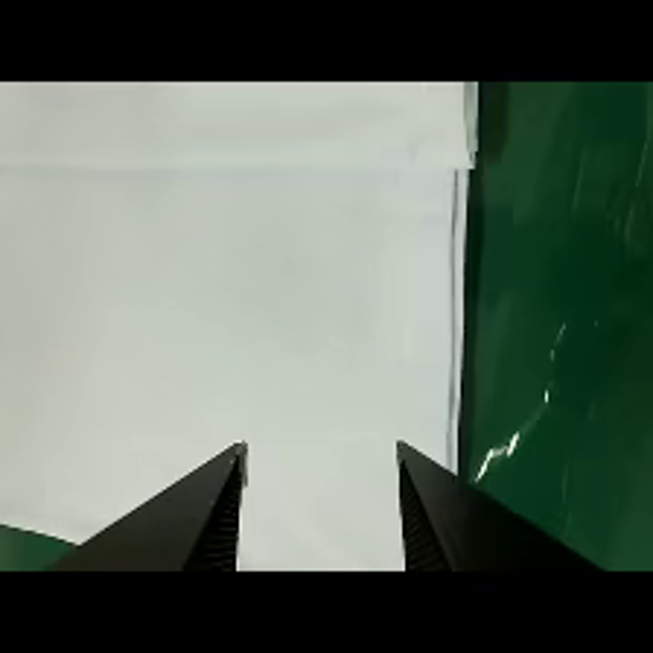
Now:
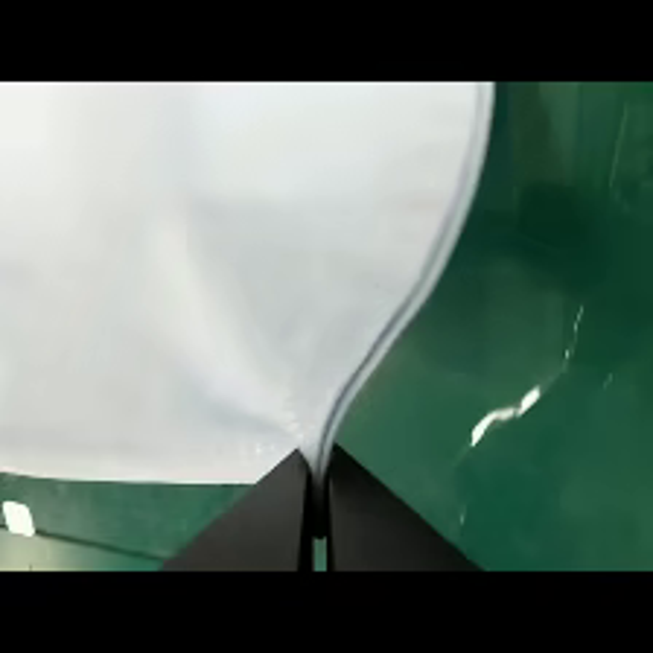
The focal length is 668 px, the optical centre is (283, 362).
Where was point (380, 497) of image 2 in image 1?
on the gripper
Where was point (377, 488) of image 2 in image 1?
on the gripper
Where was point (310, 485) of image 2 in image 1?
on the gripper
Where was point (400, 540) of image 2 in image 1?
on the gripper
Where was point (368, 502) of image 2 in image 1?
on the gripper
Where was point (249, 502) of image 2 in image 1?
on the gripper
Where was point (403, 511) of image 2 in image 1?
on the gripper
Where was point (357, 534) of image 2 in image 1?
on the gripper
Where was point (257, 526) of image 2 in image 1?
on the gripper
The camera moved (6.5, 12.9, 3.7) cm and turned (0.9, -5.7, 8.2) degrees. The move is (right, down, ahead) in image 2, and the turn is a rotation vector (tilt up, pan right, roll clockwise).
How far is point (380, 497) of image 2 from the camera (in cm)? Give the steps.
Same point in image 1: it moves with the camera, so can't triangulate
Estimated depth ≈ 13.3 cm
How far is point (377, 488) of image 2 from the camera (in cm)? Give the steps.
Same point in image 1: it moves with the camera, so can't triangulate
Estimated depth ≈ 13.7 cm
